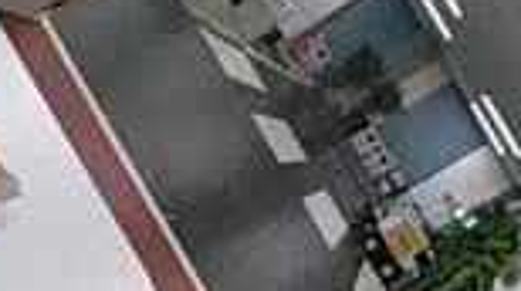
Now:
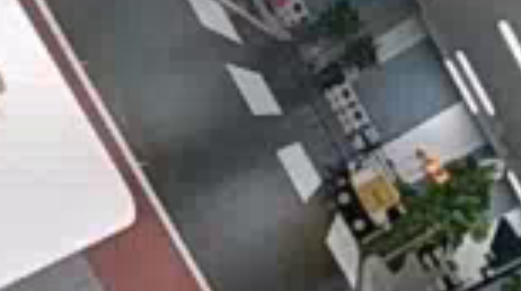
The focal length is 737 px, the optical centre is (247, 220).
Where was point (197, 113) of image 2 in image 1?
[223, 163]
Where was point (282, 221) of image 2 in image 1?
[309, 270]
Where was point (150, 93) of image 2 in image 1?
[176, 145]
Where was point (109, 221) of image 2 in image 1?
out of view
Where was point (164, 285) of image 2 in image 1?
out of view
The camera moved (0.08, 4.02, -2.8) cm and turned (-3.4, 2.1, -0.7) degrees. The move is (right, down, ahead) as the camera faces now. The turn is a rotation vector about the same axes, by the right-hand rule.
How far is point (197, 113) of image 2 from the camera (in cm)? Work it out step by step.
Match in image 1: (223, 163)
Lens distortion: small
Without the rotation = (223, 163) rotated by (3.4, -2.1, 0.7) degrees = (197, 118)
Shift in y = 118 − 113 = 5 px, too small to triangulate
Depth by eye ≈ 486.4 cm
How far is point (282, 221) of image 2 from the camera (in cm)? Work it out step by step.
Match in image 1: (309, 270)
Lens distortion: small
Without the rotation = (309, 270) rotated by (3.4, -2.1, 0.7) degrees = (281, 227)
Shift in y = 227 − 221 = 6 px, too small to triangulate
Depth by eye ≈ 564.5 cm
